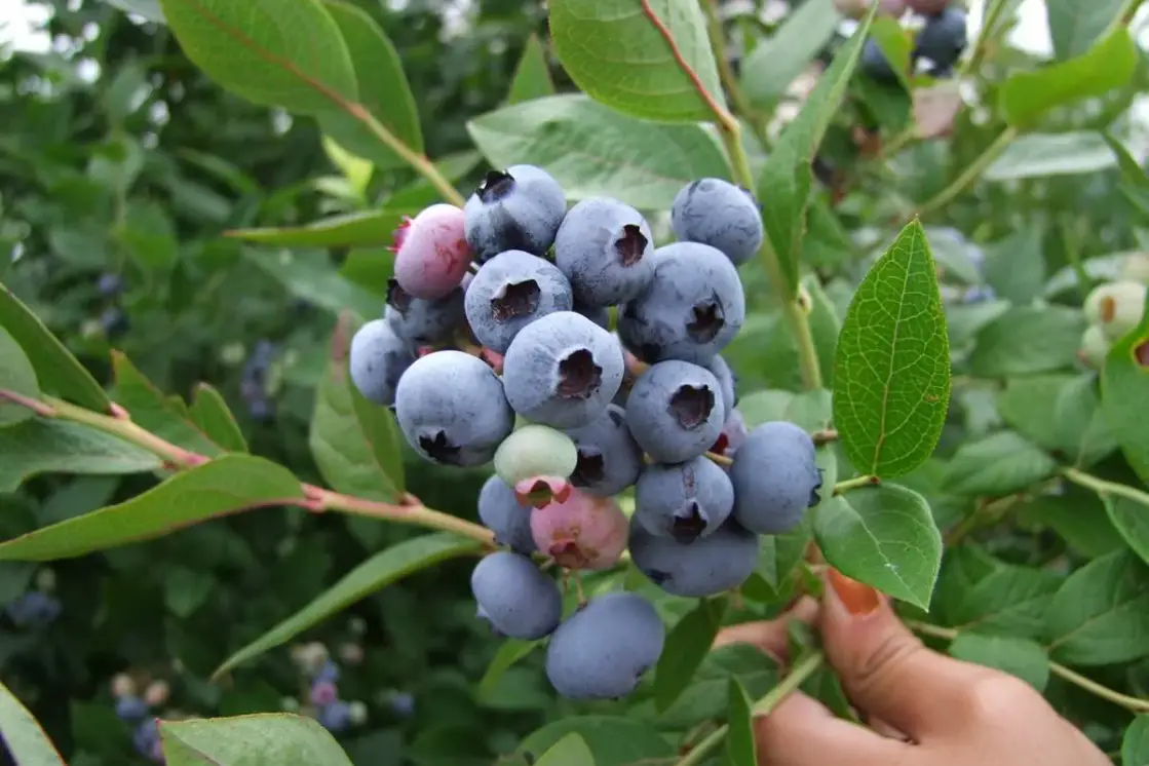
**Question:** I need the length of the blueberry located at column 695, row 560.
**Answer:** Roughly 1.7 cm at its longest.

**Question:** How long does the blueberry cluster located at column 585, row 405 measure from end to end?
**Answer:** About 6.3 cm.

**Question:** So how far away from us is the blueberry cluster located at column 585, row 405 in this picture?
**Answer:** It's roughly 17.3 cm from the lens.

